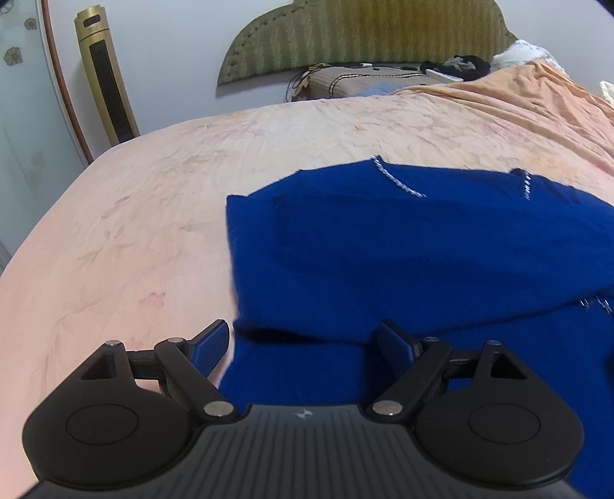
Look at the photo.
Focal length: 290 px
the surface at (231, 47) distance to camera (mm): 981
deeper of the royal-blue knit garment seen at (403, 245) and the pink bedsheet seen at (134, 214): pink bedsheet
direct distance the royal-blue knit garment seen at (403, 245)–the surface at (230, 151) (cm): 29.3
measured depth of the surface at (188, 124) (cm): 53.6
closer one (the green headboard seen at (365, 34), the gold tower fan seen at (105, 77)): gold tower fan
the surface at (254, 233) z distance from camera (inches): 8.8
